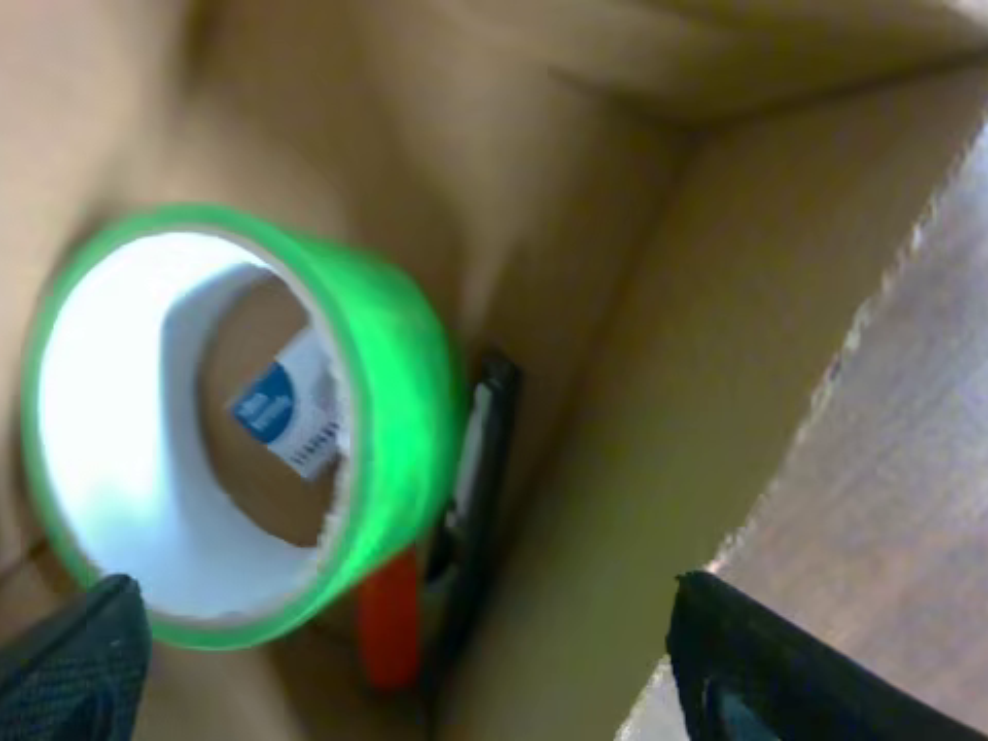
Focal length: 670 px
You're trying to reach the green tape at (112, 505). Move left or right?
Left, as far as I can tell.

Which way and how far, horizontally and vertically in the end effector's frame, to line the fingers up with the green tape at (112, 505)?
You'd move 2.8in left and 1.0in down.

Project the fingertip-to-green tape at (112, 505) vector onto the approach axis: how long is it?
2.2in.

